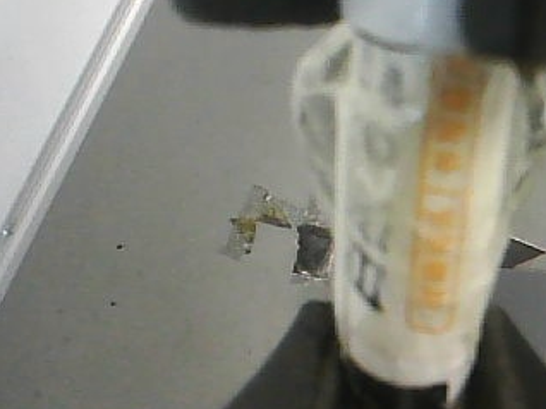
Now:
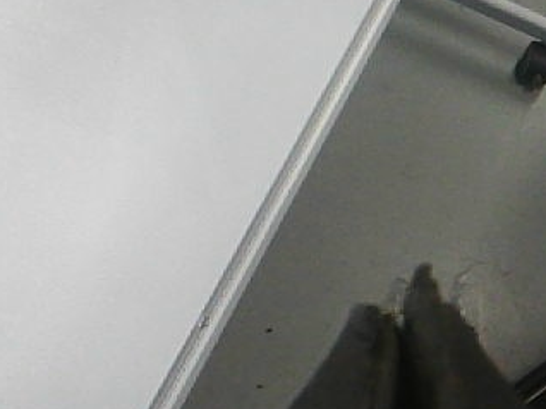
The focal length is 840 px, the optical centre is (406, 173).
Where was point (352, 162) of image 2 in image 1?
[199, 67]
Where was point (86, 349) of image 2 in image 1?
out of view
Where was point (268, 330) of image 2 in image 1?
[118, 245]
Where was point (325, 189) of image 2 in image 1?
[171, 97]
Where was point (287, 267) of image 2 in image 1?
[135, 179]
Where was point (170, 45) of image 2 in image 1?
out of view
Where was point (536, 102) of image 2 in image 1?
out of view
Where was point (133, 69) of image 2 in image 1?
out of view
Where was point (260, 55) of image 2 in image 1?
out of view
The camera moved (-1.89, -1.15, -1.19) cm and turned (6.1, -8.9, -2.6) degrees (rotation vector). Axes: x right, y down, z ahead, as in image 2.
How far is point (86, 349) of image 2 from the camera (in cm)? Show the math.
Match in image 1: out of view, so can't triangulate
Estimated depth ≈ 33.7 cm
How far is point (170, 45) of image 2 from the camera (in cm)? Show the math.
Match in image 1: out of view, so can't triangulate
Estimated depth ≈ 34.3 cm
